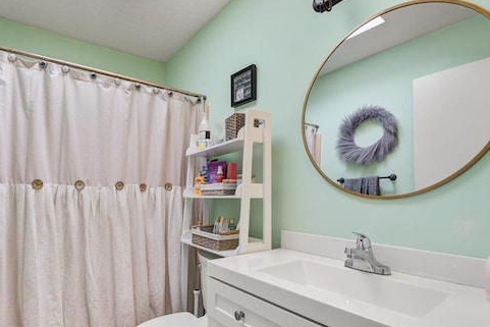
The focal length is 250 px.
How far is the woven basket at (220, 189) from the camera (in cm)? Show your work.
Endpoints: (200, 189), (236, 189)
Actual span ≈ 19.9 cm
Apparent span = 236 − 200 = 36 px
Distance = focal length × actual span ÷ apparent span = 250 × 19.9 ÷ 36 = 138.2 cm
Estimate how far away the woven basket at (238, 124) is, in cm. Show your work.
Endpoints: (225, 140), (262, 122)
Actual span ≈ 22.0 cm
Apparent span = √((262 − 225)² + (140 − 122)²) = 41 px
Distance = focal length × actual span ÷ apparent span = 250 × 22.0 ÷ 41 = 134.1 cm
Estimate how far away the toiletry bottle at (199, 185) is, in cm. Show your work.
Endpoints: (199, 171), (198, 196)
Actual span ≈ 15.9 cm
Apparent span = √((199 − 198)² + (196 − 171)²) = 25 px
Distance = focal length × actual span ÷ apparent span = 250 × 15.9 ÷ 25 = 159.0 cm
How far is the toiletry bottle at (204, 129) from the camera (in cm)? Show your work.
Endpoints: (204, 105), (204, 148)
Actual span ≈ 27.5 cm
Apparent span = 148 − 105 = 43 px
Distance = focal length × actual span ÷ apparent span = 250 × 27.5 ÷ 43 = 159.9 cm
